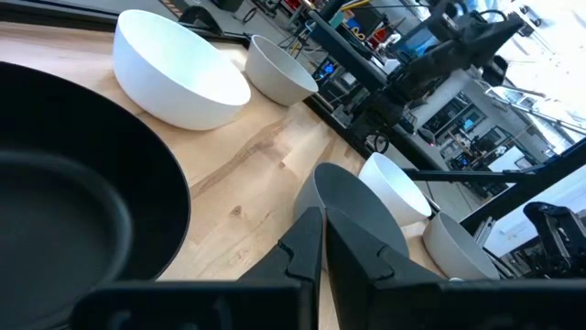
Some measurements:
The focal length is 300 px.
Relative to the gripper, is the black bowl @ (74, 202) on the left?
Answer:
yes
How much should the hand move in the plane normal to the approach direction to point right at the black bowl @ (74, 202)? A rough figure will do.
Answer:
It's 16 centimetres to the left and 4 centimetres down in the gripper's frame.
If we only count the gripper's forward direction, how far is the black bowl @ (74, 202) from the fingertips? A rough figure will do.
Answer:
9 centimetres ahead.
